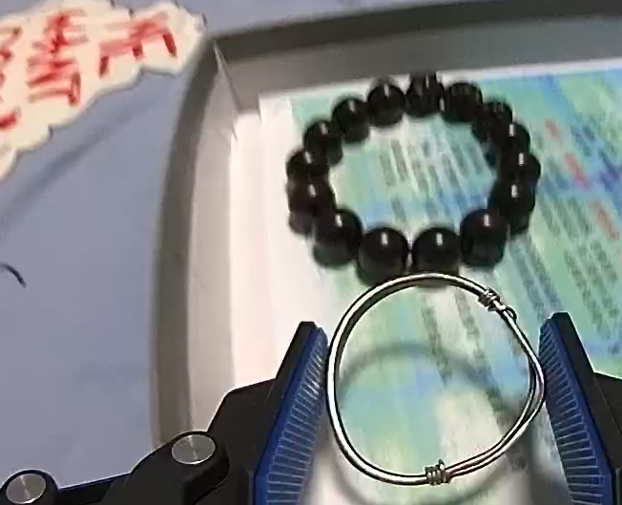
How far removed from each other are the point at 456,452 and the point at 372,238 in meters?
0.06

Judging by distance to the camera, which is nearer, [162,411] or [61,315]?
[162,411]

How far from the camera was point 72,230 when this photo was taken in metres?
0.19

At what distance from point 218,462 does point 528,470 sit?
0.08 metres

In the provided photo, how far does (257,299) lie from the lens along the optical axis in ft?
0.55

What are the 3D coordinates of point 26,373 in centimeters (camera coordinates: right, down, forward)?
(-8.5, 3.7, 15.7)

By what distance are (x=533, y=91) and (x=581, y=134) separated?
0.096 ft

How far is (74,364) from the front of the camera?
15.9 cm

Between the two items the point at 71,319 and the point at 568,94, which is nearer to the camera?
the point at 71,319

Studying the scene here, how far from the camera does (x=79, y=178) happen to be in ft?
0.68

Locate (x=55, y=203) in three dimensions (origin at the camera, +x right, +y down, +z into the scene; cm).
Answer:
(-9.3, -1.5, 19.9)

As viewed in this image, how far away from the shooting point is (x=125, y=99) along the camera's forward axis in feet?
0.77

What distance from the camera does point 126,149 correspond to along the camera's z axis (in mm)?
215

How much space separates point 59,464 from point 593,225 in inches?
6.77

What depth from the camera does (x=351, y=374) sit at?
14.9 cm

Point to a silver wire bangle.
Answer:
(438,382)

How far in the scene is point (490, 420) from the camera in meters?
0.14

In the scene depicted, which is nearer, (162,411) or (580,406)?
(580,406)
